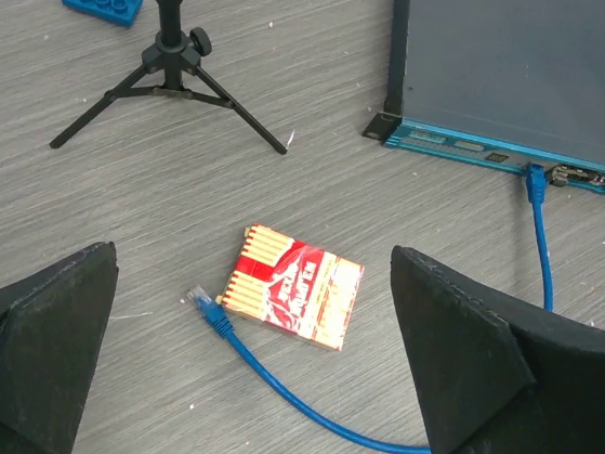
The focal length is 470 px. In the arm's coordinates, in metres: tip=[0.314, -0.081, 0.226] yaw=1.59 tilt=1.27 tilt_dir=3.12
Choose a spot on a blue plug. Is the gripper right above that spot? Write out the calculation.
Blue plug: at (536, 181)
Spot straight below the gripper: (221, 328)
Gap right in the picture ≈ 0.263 m
Gap up in the picture ≈ 0.124 m
Picture right, in the arm's axes = (cos(yaw), sin(yaw)) = (cos(1.59), sin(1.59)) = (-0.019, 1.000)
Picture up, in the arm's axes = (-sin(yaw), cos(yaw)) = (-1.000, -0.019)
Move = gap right × picture right + gap up × picture up = 0.263 × (-0.019, 1.000) + 0.124 × (-1.000, -0.019) = (-0.129, 0.261) m
Target = tip + move = (0.314, -0.081) + (-0.129, 0.261) = (0.185, 0.180) m
Distance to move = √((-0.129)² + 0.261²) = 0.291 m
Lined up (within 0.02 m)? 0.291 ≥ 0.02, so no
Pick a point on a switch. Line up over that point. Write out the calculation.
Switch: at (559, 53)
Spot straight below the gripper: (221, 328)
Gap right in the picture ≈ 0.297 m
Gap up in the picture ≈ 0.241 m
Picture right, in the arm's axes = (cos(yaw), sin(yaw)) = (cos(1.59), sin(1.59)) = (-0.019, 1.000)
Picture up, in the arm's axes = (-sin(yaw), cos(yaw)) = (-1.000, -0.019)
Move = gap right × picture right + gap up × picture up = 0.297 × (-0.019, 1.000) + 0.241 × (-1.000, -0.019) = (-0.247, 0.292) m
Target = tip + move = (0.314, -0.081) + (-0.247, 0.292) = (0.067, 0.211) m
Distance to move = √((-0.247)² + 0.292²) = 0.382 m
Lined up before the move (within 0.02 m)? 0.382 ≥ 0.02, so no
